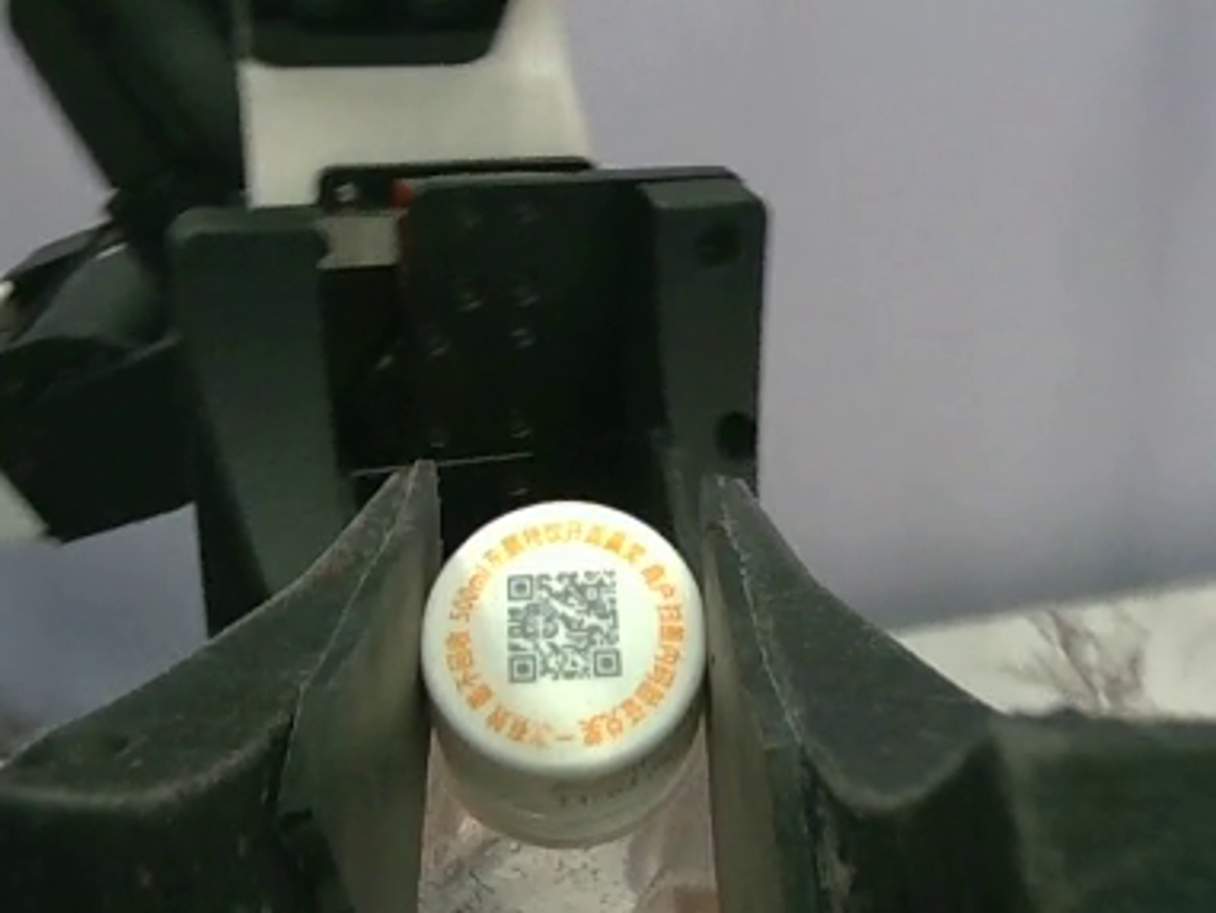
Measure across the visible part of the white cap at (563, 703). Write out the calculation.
True size ~ 3.3 cm
Edge pixels: (563, 502), (563, 844)
Size in pixels = 844 - 502 = 342 px
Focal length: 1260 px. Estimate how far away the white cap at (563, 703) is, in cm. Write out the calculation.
Distance from the camera = focal length * true size / size in pixels = 1260 * 3.3 / 342 = 12.2 cm
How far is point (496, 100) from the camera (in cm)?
21.4
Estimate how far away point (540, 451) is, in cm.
22.6
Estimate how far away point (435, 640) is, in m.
0.12
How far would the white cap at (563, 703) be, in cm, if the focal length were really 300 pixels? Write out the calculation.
Distance from the camera = focal length * true size / size in pixels = 300 * 3.3 / 342 = 2.9 cm
